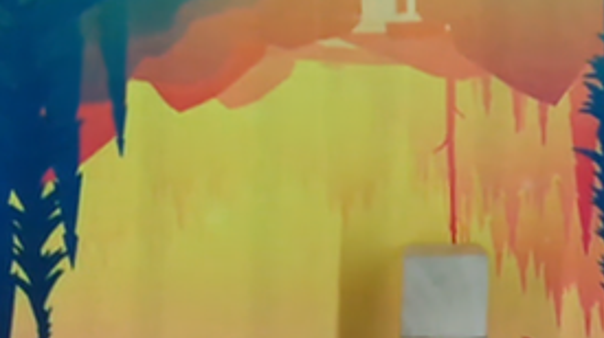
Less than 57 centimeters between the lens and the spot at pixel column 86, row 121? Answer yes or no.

yes

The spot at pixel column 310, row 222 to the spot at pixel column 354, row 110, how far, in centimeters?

about 4.3 centimeters

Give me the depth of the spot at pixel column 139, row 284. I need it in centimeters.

about 36.6 centimeters

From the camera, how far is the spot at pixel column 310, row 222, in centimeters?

about 35.9 centimeters

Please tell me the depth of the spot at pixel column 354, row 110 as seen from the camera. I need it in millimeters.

about 356 millimeters

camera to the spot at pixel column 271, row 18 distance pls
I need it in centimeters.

about 35.7 centimeters

